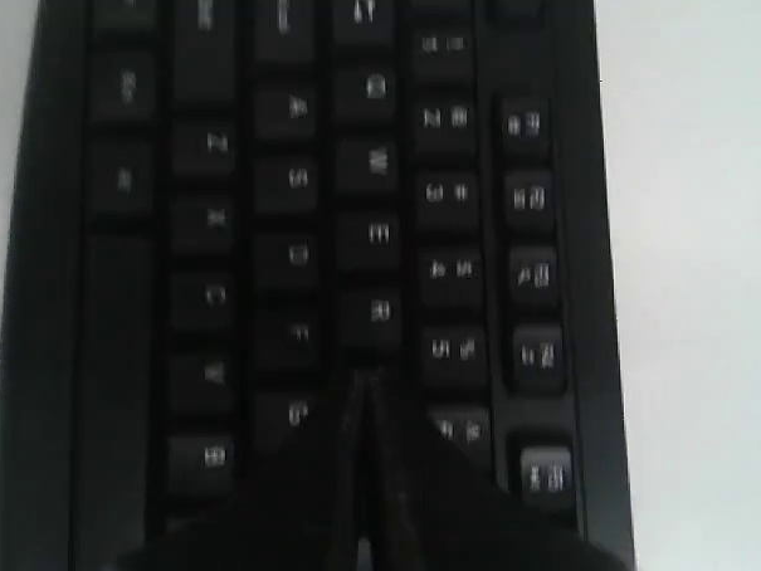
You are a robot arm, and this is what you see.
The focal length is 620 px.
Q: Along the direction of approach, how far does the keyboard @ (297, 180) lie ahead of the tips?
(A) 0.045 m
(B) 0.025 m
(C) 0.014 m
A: A
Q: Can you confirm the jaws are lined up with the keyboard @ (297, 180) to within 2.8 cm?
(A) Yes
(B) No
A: B
